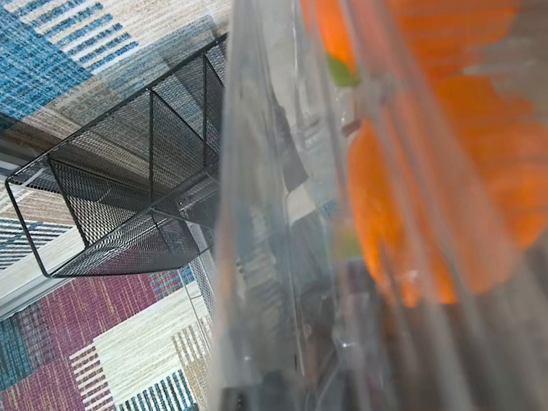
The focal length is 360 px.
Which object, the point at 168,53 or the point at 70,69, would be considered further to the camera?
the point at 168,53

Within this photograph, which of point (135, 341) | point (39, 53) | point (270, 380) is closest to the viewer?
point (270, 380)

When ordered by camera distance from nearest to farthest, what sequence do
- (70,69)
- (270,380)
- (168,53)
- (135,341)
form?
(270,380)
(70,69)
(168,53)
(135,341)

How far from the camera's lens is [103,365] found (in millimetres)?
839

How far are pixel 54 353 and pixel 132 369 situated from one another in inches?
7.24

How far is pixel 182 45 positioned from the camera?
42.6 centimetres

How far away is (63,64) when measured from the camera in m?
0.38

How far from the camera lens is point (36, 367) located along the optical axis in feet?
2.84

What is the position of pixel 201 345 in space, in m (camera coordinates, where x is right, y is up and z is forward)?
(-0.149, -0.274, 0.803)

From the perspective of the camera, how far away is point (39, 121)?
437 millimetres

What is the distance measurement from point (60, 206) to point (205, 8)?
0.41 metres

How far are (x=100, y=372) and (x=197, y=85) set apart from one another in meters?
0.67

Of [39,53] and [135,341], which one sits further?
[135,341]

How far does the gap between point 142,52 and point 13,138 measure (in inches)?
6.97

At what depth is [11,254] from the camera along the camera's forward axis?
689mm

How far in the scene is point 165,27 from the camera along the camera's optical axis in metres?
0.39

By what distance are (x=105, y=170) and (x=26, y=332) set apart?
558mm

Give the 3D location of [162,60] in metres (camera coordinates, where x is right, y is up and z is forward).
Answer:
(-0.132, 0.165, 0.437)

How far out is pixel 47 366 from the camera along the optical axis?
86.2 cm

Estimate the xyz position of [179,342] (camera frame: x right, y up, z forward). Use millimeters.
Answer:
(-197, -270, 814)

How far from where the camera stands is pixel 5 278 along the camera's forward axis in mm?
759

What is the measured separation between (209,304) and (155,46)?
0.53 m

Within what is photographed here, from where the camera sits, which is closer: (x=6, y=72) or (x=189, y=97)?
(x=6, y=72)
